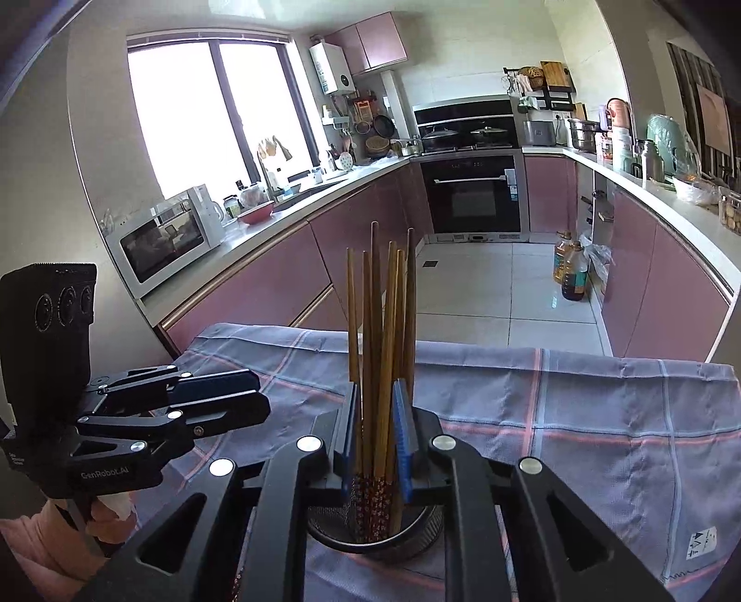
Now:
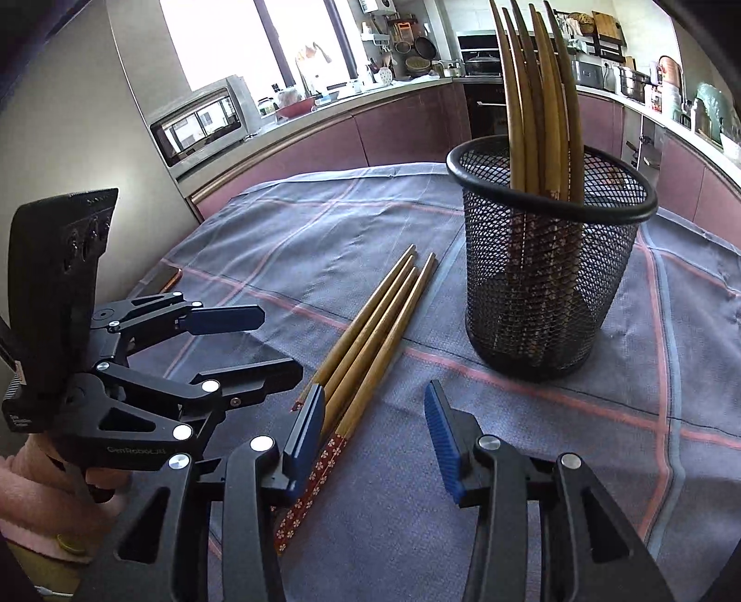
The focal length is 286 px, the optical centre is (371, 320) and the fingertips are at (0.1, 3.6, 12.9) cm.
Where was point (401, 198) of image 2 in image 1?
[320, 385]
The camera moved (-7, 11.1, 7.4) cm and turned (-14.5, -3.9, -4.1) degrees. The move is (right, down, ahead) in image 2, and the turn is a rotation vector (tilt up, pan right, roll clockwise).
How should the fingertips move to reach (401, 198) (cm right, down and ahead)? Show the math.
In image 1: (320, 385)
Lens distortion: too large to triangulate
Estimated depth ≈ 26.9 cm
Right of the camera ≈ 3.0 cm
Down from the camera ≈ -12.4 cm
Offset = (right, down, depth) - fingertips = (3.0, -12.4, 26.9) - (0.1, 3.6, 12.9) = (2.9, -16.0, 14.0) cm
Is that point where the fingertips would close? no
